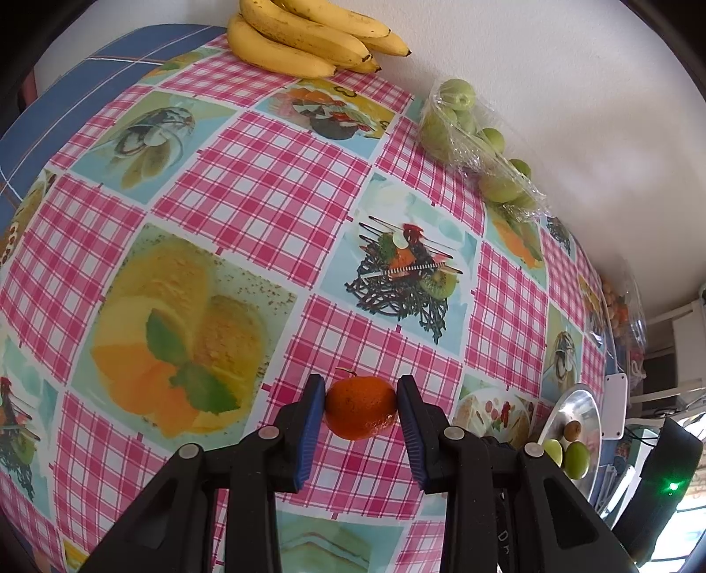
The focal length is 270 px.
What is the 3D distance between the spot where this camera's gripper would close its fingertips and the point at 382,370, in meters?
0.041

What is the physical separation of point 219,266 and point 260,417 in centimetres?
9.0

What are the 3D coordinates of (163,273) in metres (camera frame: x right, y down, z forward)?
(-0.114, -0.022, 0.128)

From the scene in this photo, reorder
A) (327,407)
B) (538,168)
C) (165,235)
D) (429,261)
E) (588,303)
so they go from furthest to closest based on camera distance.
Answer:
(588,303) > (538,168) > (429,261) > (165,235) > (327,407)

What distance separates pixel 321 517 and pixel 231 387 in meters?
0.096

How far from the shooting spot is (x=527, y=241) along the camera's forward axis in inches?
11.10

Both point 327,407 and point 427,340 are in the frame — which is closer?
point 327,407

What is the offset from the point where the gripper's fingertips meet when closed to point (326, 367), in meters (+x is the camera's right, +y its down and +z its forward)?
(-0.018, -0.001, 0.025)

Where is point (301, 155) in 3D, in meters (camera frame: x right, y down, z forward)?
(-0.044, -0.120, 0.182)

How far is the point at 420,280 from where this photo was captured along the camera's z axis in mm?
197

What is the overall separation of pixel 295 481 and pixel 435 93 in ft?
1.021

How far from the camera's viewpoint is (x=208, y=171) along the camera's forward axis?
0.497ft

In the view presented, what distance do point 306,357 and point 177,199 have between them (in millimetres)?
135

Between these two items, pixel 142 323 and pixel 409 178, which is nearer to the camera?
pixel 142 323

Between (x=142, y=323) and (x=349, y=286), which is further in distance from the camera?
(x=349, y=286)

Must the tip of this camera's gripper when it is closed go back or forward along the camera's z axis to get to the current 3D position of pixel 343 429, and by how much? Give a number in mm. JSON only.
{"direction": "back", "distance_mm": 20}

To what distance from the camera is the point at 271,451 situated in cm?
6.8

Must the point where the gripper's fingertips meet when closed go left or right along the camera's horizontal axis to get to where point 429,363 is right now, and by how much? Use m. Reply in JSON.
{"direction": "right", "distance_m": 0.050}

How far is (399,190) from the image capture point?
0.690ft

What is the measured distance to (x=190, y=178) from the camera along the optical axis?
145 mm

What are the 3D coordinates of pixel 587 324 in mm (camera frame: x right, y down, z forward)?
(359, 22, 312)

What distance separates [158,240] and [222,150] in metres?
0.084

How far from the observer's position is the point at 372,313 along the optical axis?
0.573 feet

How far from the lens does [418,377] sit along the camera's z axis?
17.6 cm

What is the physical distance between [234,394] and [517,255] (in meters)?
0.294

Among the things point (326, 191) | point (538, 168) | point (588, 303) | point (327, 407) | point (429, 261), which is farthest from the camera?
point (588, 303)

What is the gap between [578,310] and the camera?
30.4cm
